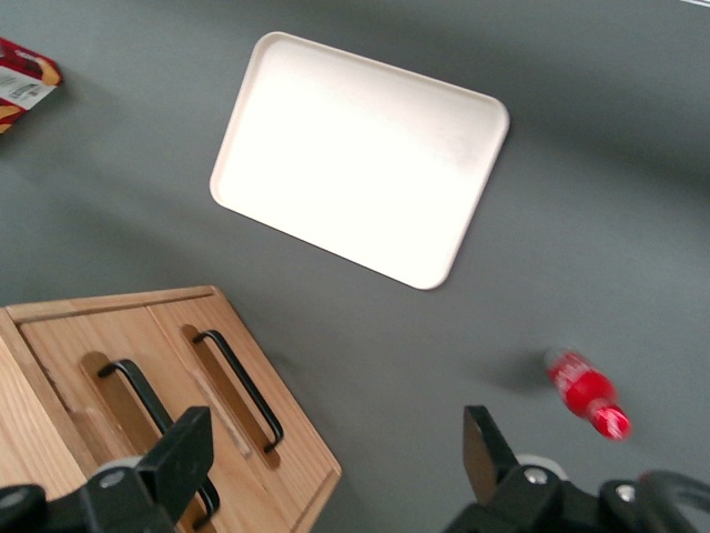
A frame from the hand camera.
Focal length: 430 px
### What distance lies between the handle seen at 213,333 and the tips of the gripper, in cm? Just the number.
41.5

